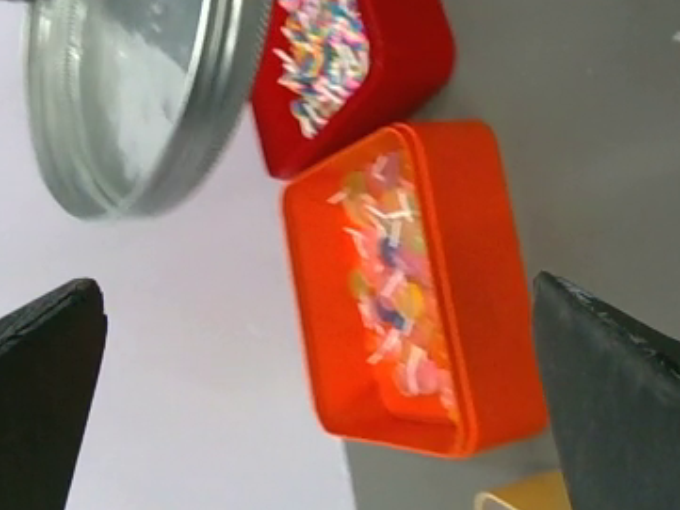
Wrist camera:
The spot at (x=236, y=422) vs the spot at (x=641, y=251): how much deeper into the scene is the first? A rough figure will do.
0.27 metres
